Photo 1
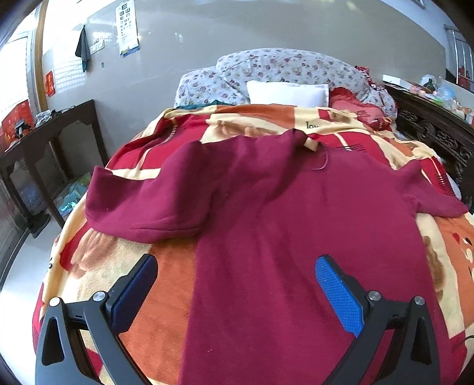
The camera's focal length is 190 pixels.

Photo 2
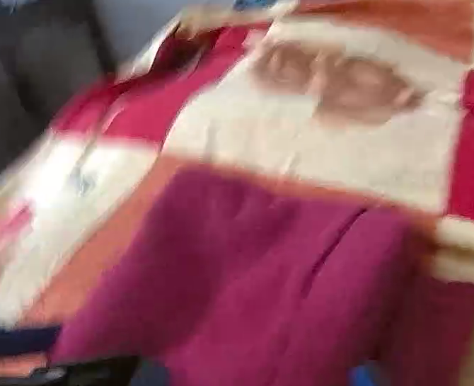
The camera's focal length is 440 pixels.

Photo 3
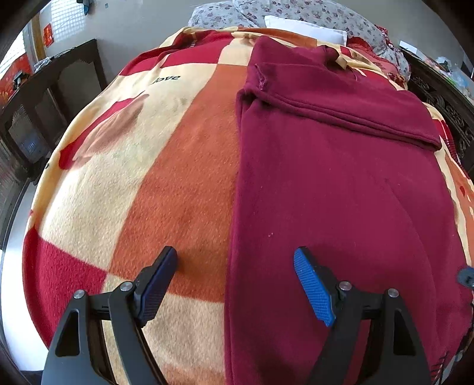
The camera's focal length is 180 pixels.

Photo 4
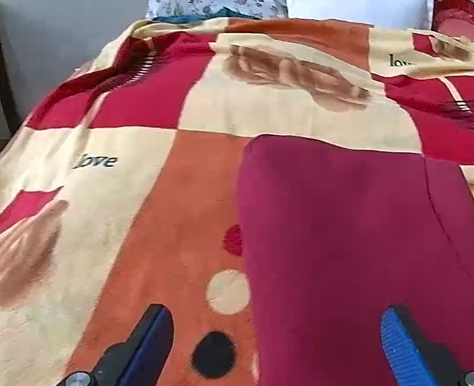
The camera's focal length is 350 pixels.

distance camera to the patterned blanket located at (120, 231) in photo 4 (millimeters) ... 277
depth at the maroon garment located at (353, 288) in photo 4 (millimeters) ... 180
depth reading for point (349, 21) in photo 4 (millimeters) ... 774
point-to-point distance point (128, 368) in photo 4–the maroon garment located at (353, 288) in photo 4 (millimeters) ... 137
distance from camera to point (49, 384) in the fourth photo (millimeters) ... 179
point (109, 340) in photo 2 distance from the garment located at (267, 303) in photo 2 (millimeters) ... 78
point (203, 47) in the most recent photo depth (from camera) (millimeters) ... 496
